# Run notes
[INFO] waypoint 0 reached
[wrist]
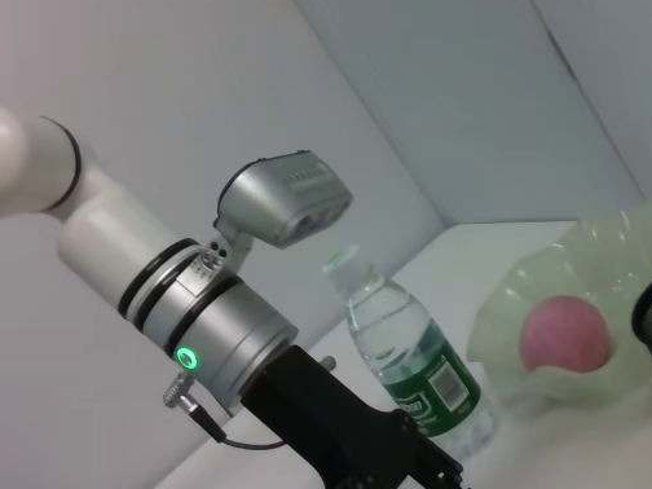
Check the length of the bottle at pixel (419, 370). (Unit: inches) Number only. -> 7.1
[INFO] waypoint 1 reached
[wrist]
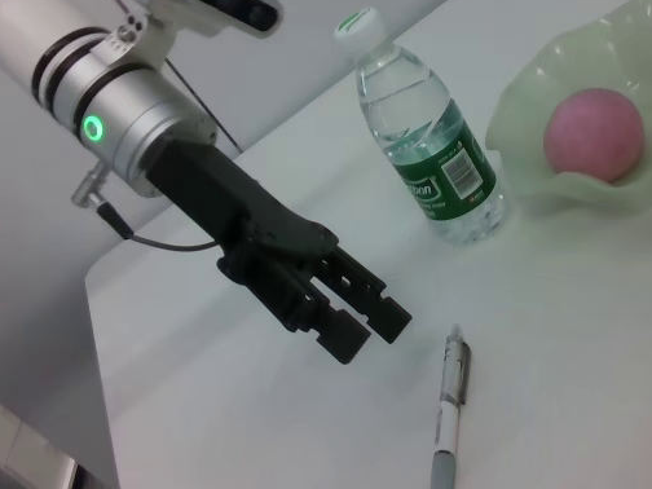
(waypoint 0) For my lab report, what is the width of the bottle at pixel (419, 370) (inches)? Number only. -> 2.3
